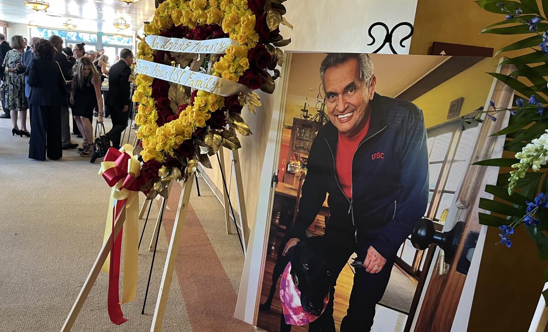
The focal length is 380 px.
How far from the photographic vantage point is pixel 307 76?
1557 mm

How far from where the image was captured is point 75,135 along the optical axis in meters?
6.59

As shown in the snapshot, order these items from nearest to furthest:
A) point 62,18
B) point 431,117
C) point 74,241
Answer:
point 431,117, point 74,241, point 62,18

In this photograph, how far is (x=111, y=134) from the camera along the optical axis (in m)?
4.87

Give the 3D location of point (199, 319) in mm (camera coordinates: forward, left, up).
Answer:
(2072, 407, -844)

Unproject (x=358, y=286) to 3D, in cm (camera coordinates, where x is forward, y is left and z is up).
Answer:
(151, -34, -48)

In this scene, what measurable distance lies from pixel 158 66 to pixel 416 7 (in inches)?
48.4

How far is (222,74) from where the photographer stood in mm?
1578

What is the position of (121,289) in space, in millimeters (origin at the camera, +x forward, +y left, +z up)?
(2387, 965, -782)

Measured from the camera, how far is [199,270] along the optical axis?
257 cm

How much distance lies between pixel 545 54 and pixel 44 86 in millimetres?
4880

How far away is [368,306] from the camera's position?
1501 millimetres

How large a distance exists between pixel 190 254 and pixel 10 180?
97.8 inches

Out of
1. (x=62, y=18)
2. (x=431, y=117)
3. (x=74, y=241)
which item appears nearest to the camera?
(x=431, y=117)

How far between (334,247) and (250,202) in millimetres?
1650

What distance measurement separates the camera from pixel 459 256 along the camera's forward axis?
1.33 m

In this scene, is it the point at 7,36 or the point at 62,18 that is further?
the point at 7,36

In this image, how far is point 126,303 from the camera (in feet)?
7.10

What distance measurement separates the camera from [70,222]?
10.2 ft

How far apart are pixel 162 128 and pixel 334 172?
77 cm

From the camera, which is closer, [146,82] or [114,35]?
[146,82]

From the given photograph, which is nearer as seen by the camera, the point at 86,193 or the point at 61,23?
the point at 86,193

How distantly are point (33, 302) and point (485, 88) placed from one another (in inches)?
95.2
